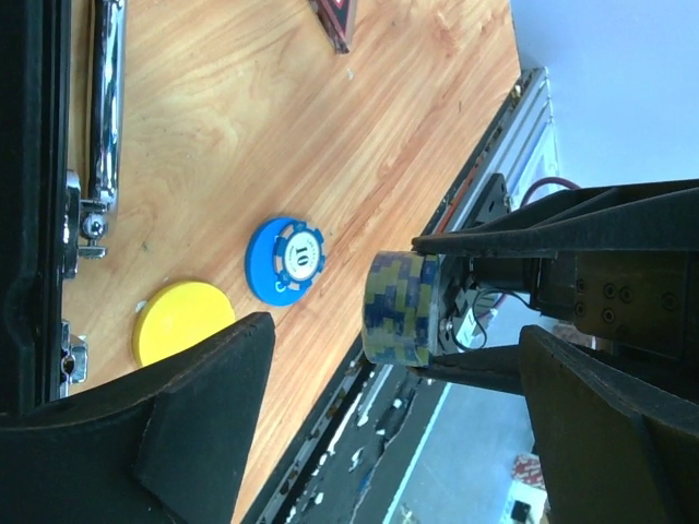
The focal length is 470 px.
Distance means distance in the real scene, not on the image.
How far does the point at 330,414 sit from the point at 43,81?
0.262 meters

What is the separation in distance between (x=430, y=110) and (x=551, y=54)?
31.0 cm

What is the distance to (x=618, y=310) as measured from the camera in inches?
6.74

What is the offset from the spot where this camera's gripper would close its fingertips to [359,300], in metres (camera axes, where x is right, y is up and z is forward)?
(-0.006, -0.008, 0.190)

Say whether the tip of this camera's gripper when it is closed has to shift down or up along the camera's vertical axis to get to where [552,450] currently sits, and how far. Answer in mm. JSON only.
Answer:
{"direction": "down", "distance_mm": 25}

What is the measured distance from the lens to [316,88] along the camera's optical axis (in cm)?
28.1

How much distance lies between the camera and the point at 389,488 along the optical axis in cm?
39.2

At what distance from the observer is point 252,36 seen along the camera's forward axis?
243mm

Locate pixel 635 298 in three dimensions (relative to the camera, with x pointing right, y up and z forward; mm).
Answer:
(106, -14, 164)

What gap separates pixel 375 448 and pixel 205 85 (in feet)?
0.937

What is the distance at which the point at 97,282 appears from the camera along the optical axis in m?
0.198

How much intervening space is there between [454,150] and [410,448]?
273 mm

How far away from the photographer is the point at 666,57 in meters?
0.513

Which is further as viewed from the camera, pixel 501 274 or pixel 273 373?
pixel 501 274

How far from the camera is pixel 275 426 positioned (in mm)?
287

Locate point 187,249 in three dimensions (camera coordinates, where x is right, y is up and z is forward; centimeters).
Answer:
(-7.5, 0.6, 22.7)

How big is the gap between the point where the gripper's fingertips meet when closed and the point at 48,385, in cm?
10.7

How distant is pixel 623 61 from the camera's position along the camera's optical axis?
54.2 centimetres

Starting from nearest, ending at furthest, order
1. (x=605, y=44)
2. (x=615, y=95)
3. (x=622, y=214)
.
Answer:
(x=622, y=214) < (x=605, y=44) < (x=615, y=95)

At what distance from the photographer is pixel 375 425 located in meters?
0.370

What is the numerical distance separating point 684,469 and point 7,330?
16.6 centimetres

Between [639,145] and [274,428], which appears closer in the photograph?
[274,428]

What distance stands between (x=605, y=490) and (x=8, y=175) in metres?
0.168

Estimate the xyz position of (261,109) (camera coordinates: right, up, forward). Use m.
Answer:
(-0.045, 0.079, 0.252)

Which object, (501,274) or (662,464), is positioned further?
(501,274)

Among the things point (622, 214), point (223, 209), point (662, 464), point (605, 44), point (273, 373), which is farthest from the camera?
point (605, 44)

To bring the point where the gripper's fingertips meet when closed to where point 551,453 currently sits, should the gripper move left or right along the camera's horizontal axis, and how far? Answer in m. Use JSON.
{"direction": "right", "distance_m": 0.034}
